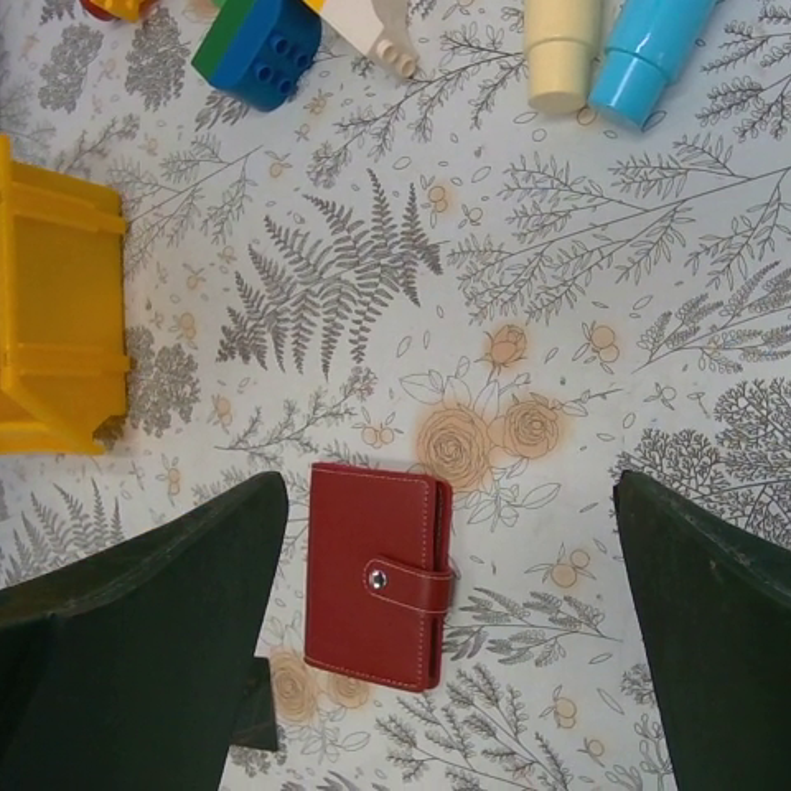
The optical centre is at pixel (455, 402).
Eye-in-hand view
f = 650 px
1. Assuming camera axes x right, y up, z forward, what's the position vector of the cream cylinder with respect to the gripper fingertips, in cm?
(4.4, 16.9, 10.8)
